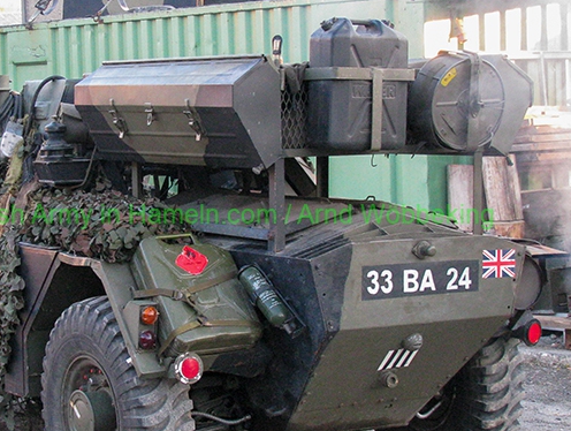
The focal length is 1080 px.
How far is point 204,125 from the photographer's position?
471 cm

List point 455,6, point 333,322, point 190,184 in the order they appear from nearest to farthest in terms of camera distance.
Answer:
point 333,322 < point 190,184 < point 455,6

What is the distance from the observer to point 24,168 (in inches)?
236

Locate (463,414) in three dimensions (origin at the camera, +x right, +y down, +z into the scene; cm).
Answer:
(89, 99, 551)

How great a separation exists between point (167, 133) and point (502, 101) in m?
1.59

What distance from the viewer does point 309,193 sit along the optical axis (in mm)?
5942

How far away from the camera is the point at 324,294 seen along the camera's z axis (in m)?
4.53

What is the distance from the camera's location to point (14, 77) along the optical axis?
11.9 meters

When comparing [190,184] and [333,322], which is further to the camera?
[190,184]

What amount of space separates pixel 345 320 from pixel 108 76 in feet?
5.82

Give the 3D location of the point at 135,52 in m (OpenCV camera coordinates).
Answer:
(-1.49, -1.62, 10.68)

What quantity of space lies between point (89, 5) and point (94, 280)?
23.6ft

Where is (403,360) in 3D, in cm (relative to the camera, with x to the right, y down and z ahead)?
(53, 65, 491)

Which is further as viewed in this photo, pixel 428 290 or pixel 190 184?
pixel 190 184

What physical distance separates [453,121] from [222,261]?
1.25 m

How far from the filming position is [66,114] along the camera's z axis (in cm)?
568

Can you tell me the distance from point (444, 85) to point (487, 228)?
3.39 meters

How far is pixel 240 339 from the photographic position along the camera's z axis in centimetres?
466

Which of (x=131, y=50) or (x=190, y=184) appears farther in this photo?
(x=131, y=50)

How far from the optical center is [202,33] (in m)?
10.0

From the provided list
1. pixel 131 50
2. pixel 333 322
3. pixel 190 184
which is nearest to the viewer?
pixel 333 322

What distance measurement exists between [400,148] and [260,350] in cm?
115

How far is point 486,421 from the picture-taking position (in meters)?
5.44
